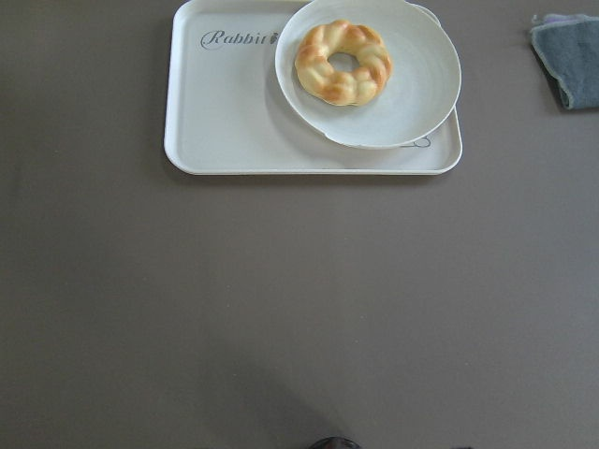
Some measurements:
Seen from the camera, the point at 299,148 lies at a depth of 456 mm.
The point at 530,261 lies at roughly 433 mm from the camera.
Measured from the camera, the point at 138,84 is 470 mm away.
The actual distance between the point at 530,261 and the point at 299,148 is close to 258 mm.
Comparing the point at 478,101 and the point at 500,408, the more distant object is the point at 478,101.
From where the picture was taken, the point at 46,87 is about 462 mm away.
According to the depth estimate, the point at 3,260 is 401 mm from the camera.
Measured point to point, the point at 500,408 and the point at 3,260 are 471 mm apart.
